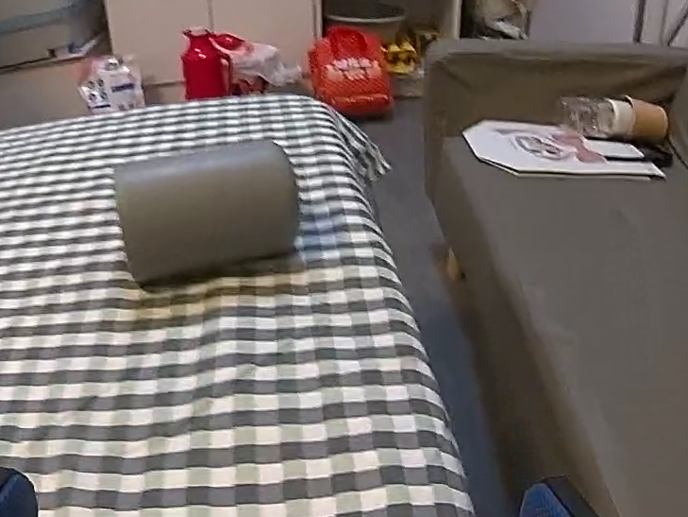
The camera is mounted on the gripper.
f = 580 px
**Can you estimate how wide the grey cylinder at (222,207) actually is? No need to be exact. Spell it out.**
Three inches.

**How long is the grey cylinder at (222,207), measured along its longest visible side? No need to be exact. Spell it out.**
Four inches.

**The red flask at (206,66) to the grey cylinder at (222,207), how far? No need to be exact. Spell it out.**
Fifty-three inches.

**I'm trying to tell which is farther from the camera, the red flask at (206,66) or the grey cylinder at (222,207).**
The red flask.

